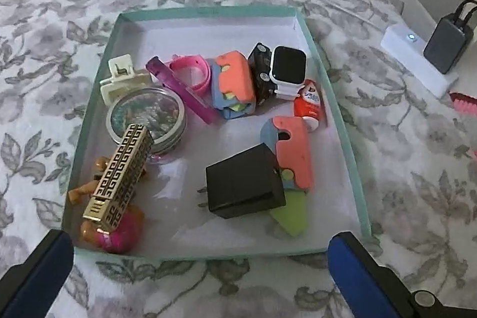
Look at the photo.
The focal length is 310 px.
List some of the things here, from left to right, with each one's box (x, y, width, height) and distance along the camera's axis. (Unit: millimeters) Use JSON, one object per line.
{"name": "shallow white tray", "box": [62, 5, 308, 255], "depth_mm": 234}
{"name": "white plastic clip", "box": [100, 54, 52, 52], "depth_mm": 269}
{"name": "round clear container", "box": [106, 86, 81, 76], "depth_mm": 269}
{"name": "purple plastic strip", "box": [145, 56, 73, 68], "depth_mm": 269}
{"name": "pink ring", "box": [168, 55, 43, 41], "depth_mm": 320}
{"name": "black power adapter", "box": [205, 144, 81, 75], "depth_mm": 209}
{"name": "orange and blue toy", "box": [210, 51, 46, 69], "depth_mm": 278}
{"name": "orange and blue toy", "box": [260, 116, 54, 76], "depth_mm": 257}
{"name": "white smartwatch", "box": [270, 46, 37, 54], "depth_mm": 268}
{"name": "small red bottle", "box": [293, 79, 32, 53], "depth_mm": 271}
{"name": "white power strip", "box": [381, 22, 77, 76], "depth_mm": 324}
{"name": "black power adapter", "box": [423, 14, 50, 60], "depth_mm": 249}

